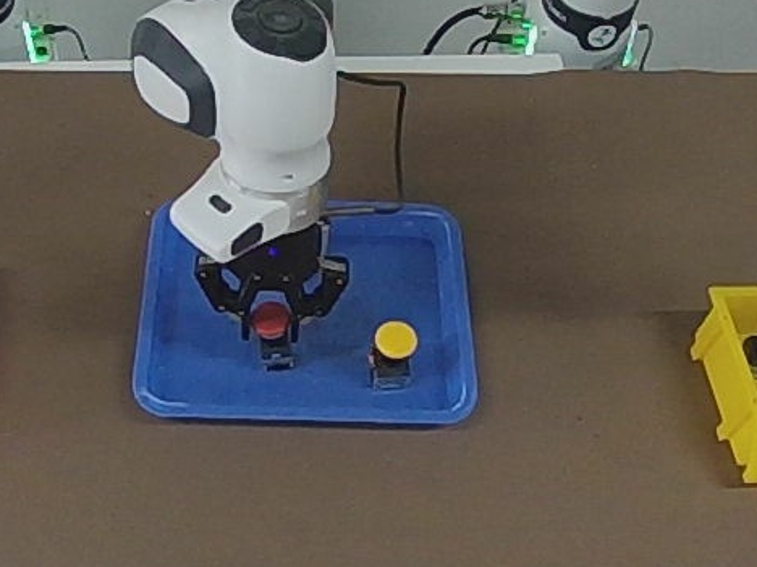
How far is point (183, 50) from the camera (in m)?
0.737
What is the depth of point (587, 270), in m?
1.073
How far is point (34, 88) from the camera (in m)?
1.218
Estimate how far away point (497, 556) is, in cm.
89.3
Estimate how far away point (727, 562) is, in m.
0.886
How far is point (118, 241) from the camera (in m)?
1.082
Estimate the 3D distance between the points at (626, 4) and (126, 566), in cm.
93.9
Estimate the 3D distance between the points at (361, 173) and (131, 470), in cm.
43.6
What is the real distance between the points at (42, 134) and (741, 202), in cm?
81.1
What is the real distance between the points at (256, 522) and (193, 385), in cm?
15.5
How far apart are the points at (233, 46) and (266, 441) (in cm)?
41.3
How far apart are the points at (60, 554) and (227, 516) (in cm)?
15.2
